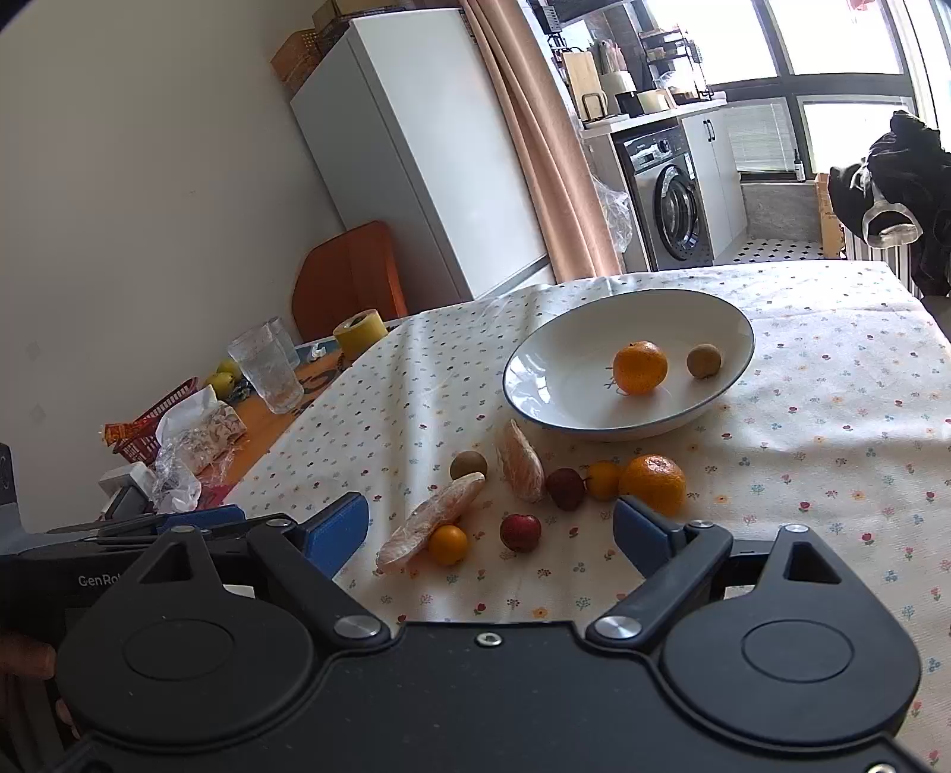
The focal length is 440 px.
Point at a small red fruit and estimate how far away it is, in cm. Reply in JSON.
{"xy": [520, 533], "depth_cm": 25.1}
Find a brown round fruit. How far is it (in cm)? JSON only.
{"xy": [566, 487], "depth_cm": 26.6}
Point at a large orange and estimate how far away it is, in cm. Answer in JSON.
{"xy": [655, 478], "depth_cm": 22.7}
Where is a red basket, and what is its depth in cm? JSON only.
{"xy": [143, 449], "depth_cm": 63.5}
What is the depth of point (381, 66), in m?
0.864
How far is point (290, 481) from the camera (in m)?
0.423
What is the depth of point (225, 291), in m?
1.217
